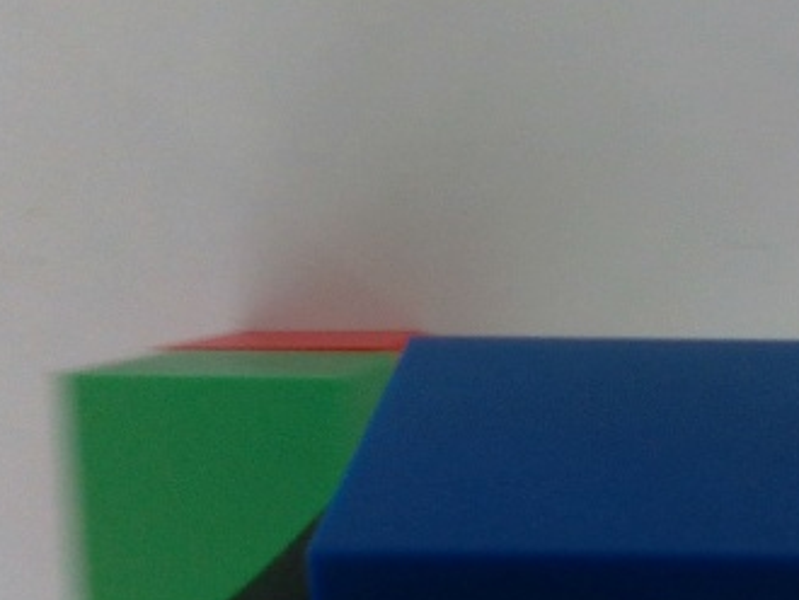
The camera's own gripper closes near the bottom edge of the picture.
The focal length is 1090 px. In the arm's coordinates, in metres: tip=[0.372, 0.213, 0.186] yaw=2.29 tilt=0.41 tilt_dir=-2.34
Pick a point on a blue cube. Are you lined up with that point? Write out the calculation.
Blue cube: at (647, 538)
Going straight down, the gripper lands at: (615, 593)
Offset right in the image ≈ 0.002 m
Offset up in the image ≈ 0.010 m
Image right, in the arm's axes = (cos(yaw), sin(yaw)) = (cos(2.29), sin(2.29)) = (-0.659, 0.752)
Image up, in the arm's axes = (-sin(yaw), cos(yaw)) = (-0.752, -0.659)
Move = offset right * image right + offset up * image up = 0.002 * (-0.659, 0.752) + 0.010 * (-0.752, -0.659) = (-0.009, -0.005) m
New position = tip + move = (0.372, 0.213) + (-0.009, -0.005) = (0.363, 0.208) m
Length of the move = sqrt((-0.009)^2 + (-0.005)^2) = 0.010 m
Lined up (within 0.02 m)? 0.010 < 0.02, so yes
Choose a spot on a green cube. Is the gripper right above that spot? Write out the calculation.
Green cube: at (211, 436)
Going straight down, the gripper lands at: (615, 593)
Offset right in the image ≈ -0.067 m
Offset up in the image ≈ 0.013 m
Image right, in the arm's axes = (cos(yaw), sin(yaw)) = (cos(2.29), sin(2.29)) = (-0.659, 0.752)
Image up, in the arm's axes = (-sin(yaw), cos(yaw)) = (-0.752, -0.659)
Move = offset right * image right + offset up * image up = -0.067 * (-0.659, 0.752) + 0.013 * (-0.752, -0.659) = (0.034, -0.059) m
New position = tip + move = (0.372, 0.213) + (0.034, -0.059) = (0.406, 0.154) m
Length of the move = sqrt(0.034^2 + (-0.059)^2) = 0.068 m
Lined up (within 0.02 m)? 0.068 >= 0.02, so no
